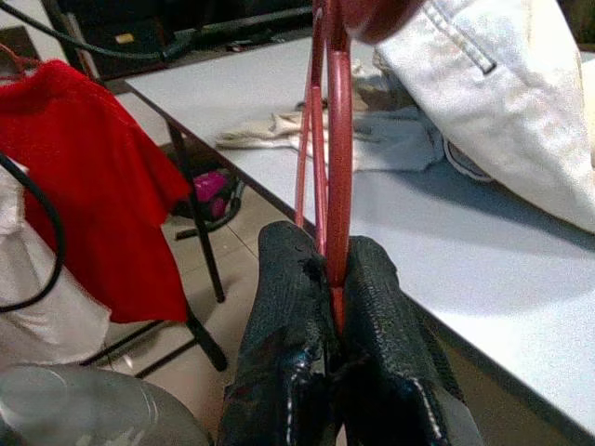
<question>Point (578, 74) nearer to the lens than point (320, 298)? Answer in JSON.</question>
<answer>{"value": false}</answer>
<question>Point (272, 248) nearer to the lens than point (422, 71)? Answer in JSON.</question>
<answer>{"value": true}</answer>
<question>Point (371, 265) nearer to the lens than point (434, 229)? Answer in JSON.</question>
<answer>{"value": true}</answer>
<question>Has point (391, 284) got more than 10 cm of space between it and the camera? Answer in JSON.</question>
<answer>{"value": false}</answer>
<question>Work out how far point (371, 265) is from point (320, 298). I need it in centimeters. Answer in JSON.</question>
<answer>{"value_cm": 1.4}</answer>
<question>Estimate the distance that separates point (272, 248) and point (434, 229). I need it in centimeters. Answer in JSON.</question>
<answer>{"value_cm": 24.5}</answer>
